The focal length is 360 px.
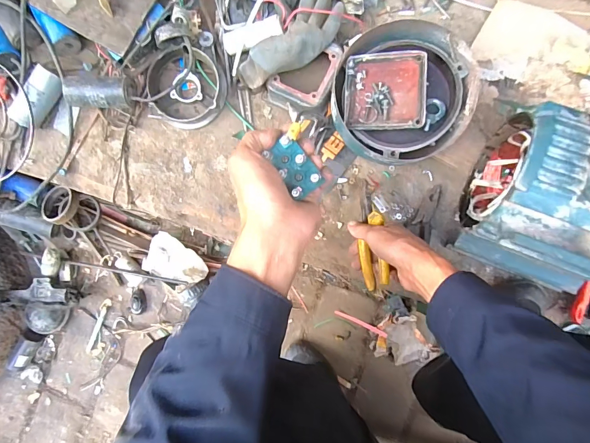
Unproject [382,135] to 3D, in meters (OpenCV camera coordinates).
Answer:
(0.128, -0.128, 0.542)

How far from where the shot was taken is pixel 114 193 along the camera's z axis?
0.640 metres

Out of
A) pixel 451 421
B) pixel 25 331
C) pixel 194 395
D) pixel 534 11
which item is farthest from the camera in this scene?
pixel 25 331

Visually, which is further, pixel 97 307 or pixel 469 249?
pixel 97 307

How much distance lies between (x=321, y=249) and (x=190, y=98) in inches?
13.52

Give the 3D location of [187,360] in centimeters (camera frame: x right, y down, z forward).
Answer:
(-8.5, 10.8, 27.5)

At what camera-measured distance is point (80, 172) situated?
63.6cm

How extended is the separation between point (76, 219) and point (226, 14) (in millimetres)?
523

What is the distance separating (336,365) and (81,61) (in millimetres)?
761

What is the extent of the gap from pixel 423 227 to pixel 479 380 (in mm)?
289

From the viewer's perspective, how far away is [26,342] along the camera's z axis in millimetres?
753

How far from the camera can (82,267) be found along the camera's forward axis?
784 millimetres

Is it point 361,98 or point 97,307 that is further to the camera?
point 97,307

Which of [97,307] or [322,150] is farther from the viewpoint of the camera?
[97,307]

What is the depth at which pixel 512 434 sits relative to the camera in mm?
292

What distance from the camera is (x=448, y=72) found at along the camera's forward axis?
540 mm

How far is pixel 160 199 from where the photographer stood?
2.045 feet

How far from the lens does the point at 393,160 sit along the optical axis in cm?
53.4

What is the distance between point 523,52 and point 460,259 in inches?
13.48

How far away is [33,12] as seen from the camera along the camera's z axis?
0.556 meters

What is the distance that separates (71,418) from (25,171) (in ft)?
1.855

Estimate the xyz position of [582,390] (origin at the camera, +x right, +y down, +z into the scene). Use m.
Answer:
(0.194, 0.115, 0.258)

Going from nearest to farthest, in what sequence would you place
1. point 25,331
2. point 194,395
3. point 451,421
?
point 194,395, point 451,421, point 25,331
